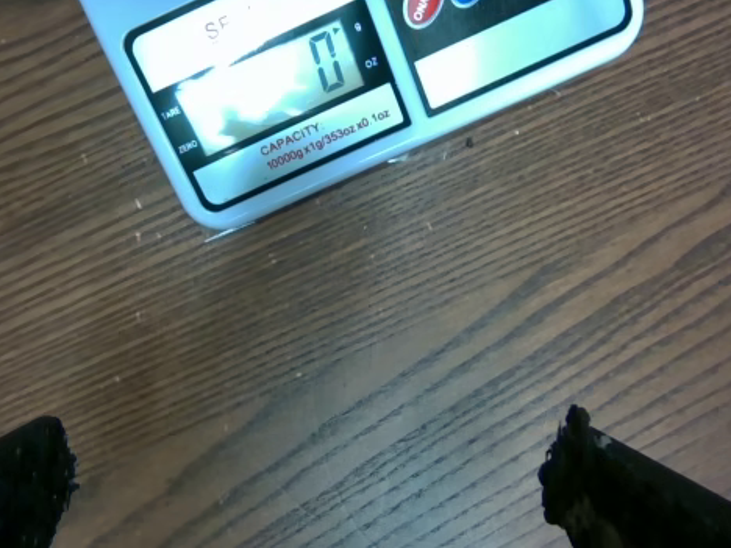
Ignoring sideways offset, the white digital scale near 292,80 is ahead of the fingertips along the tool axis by 8.6 centimetres.
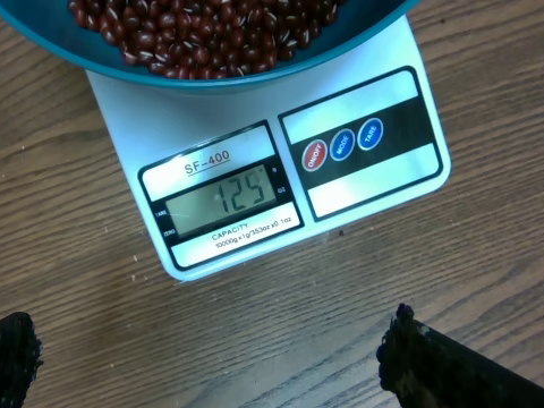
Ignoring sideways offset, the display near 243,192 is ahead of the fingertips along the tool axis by 9.5 centimetres.
